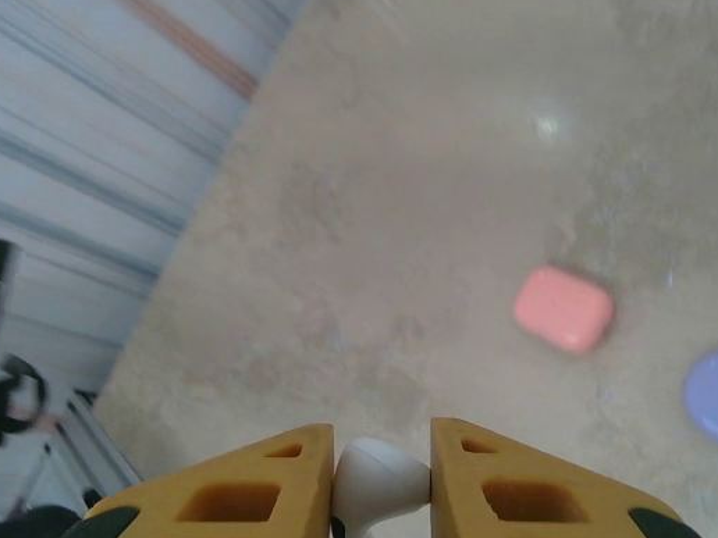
What depth does the camera see the point at (277, 431) at? Tell me briefly.
Answer: Estimated at 48.0 cm.
If I'm looking through this camera, how far away is the point at (219, 159)? Tell me briefly.
Answer: Estimated at 78.9 cm.
How far is the point at (631, 21) from the point at (715, 341)? Tell me briefly.
Answer: About 25.1 cm.
Hey, which is nearer the camera, the point at (219, 249) or the point at (715, 341)? Tell me briefly.
Answer: The point at (715, 341) is nearer the lens.
From where this photo was taken, how far away is the point at (631, 21)? Tell me briefly.
Answer: Approximately 39.9 cm.
